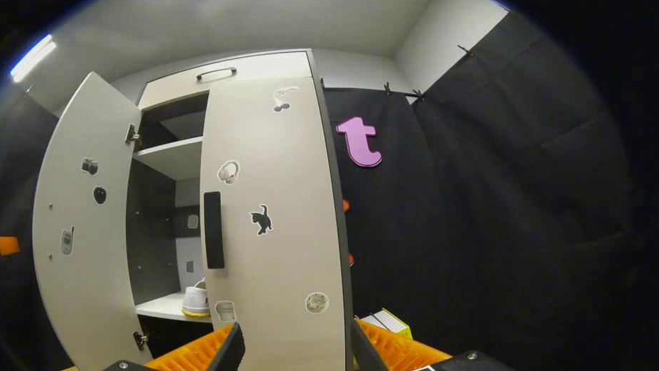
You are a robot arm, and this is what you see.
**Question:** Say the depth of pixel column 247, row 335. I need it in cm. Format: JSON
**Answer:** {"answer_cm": 32.0}

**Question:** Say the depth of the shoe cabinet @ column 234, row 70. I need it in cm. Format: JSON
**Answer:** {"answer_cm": 52.6}

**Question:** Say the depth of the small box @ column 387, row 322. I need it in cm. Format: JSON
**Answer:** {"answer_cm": 49.1}

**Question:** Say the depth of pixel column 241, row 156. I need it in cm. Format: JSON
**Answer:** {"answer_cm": 43.0}

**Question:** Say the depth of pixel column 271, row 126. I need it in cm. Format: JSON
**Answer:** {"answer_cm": 46.2}

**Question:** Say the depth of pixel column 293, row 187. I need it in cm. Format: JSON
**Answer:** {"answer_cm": 42.0}

